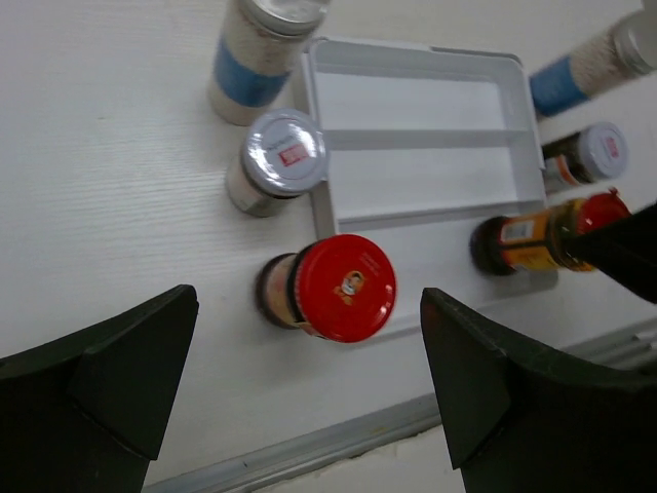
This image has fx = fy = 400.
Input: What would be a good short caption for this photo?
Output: Jars and bottles gathered around a white compartment tray.
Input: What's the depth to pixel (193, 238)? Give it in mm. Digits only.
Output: 341
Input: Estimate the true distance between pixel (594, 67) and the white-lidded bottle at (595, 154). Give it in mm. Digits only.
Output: 84
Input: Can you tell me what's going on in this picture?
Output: Several jars and bottles with red or silvery lids stand around a white divided tray on a pale surface, with dark gripper fingers reaching in from the edges.
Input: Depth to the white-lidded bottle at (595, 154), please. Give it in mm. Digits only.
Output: 403
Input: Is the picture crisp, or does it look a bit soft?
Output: It looks a bit soft, with some blur on the jars and their labels.
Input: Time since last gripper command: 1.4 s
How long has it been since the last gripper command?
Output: 1.4 seconds
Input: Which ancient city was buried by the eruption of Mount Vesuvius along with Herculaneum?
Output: Pompeii was buried by that eruption in AD 79.
